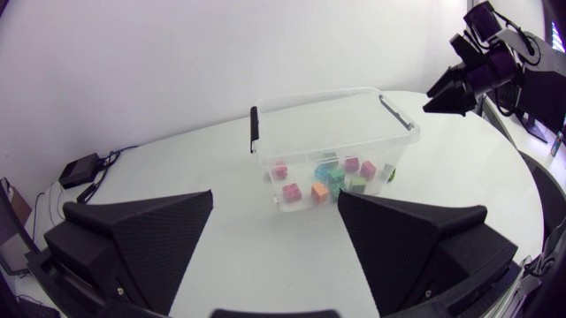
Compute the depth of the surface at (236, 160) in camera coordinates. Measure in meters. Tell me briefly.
Along the camera's viewing axis, the surface at (236, 160) is 0.535 m out.
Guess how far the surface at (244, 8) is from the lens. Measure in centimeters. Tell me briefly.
Along the camera's viewing axis, the surface at (244, 8) is 49.6 cm out.
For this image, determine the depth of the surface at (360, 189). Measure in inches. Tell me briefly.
Measured from the camera, the surface at (360, 189) is 14.7 in away.
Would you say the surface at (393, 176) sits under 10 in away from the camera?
No.
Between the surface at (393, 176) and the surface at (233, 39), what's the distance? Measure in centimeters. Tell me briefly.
The distance of the surface at (393, 176) from the surface at (233, 39) is about 58.5 cm.
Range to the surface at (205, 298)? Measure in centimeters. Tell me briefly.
The estimated depth of the surface at (205, 298) from the camera is 25.7 cm.
